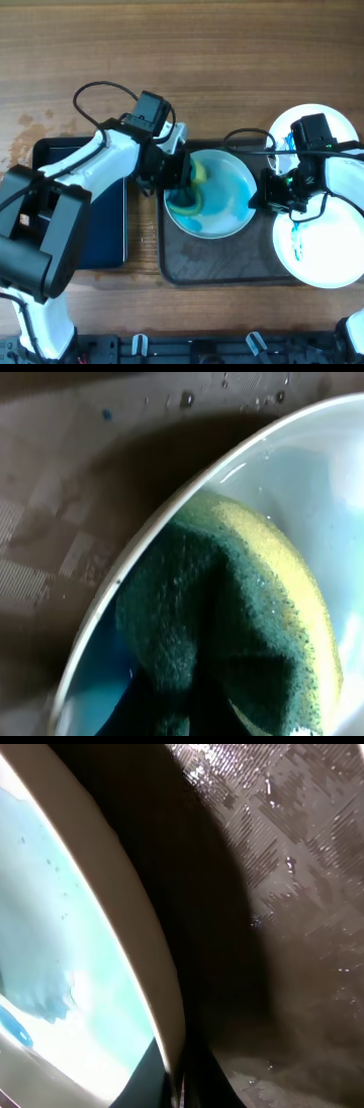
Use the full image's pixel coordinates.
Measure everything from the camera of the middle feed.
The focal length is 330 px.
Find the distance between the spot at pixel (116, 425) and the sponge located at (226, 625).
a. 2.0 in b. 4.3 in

a

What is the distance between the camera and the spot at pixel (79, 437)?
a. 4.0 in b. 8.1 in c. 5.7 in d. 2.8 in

d

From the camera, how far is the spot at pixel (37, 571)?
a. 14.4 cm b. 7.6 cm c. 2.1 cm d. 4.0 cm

b

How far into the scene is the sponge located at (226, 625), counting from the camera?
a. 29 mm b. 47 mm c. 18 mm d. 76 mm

d

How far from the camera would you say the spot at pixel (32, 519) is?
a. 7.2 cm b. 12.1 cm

a

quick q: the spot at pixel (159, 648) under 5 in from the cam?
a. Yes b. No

a

